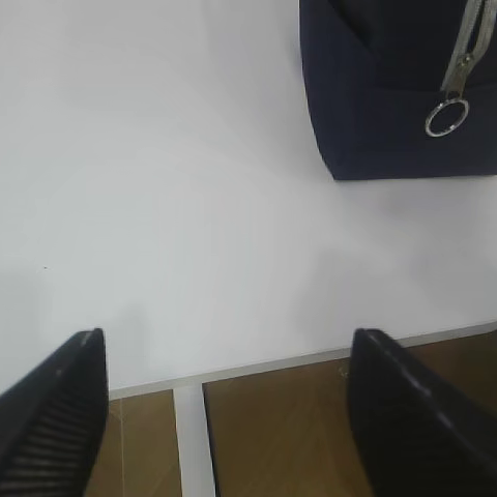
lateral delta fingertips to the lunch bag located at (415, 87)
Report lengths in cm. No need to be exact.
=> right 12
Give me the in-plane correction for aiming the gripper at the white table leg located at (195, 446). Report lengths in cm. No need to be exact.
=> left 2 / down 19
How far past the fingertips, in the pointing direction, is the white table leg located at (195, 446) in cm? No need to be exact.
=> 18
How far is it, along the gripper's heading, from the fingertips to the lunch bag located at (415, 87) in cm? No need to be exact.
=> 23
